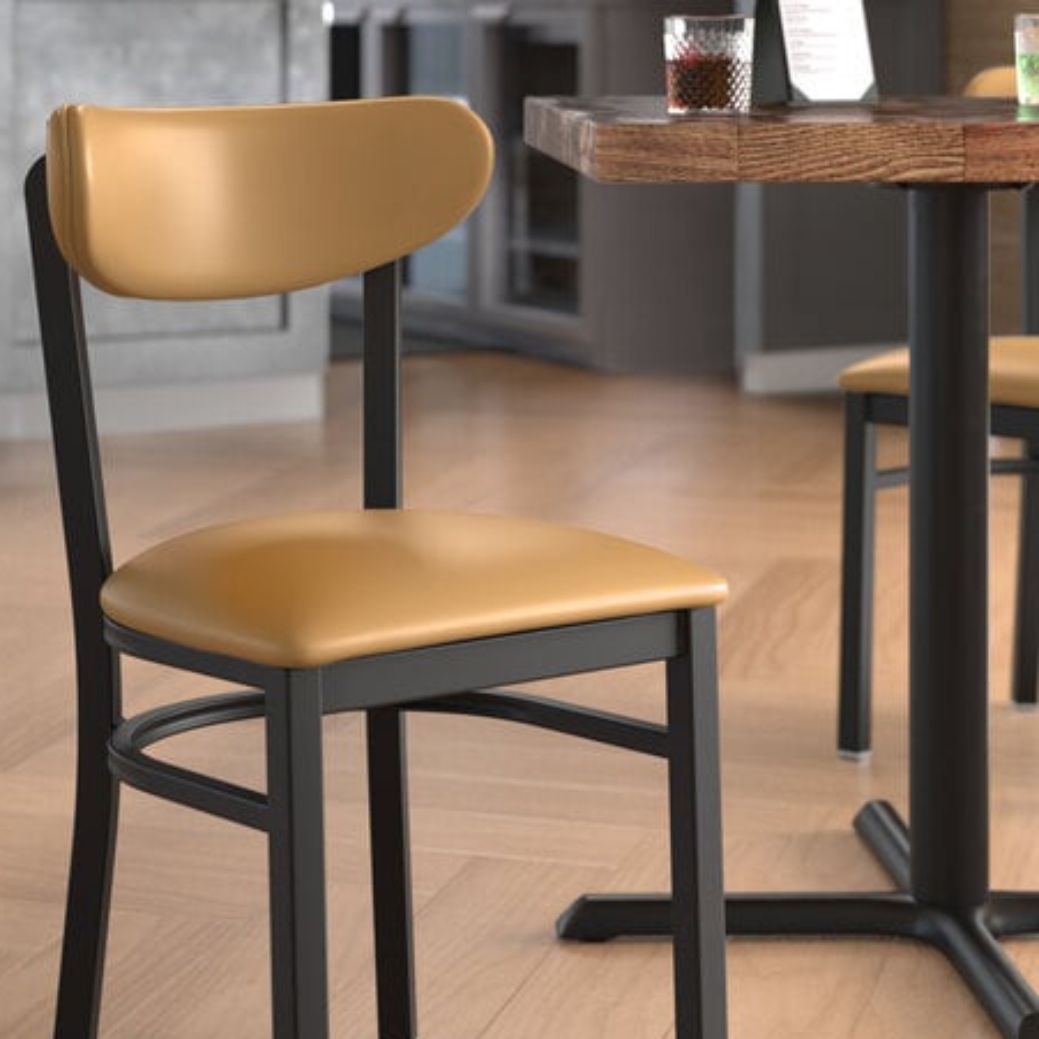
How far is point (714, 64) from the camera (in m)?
3.588
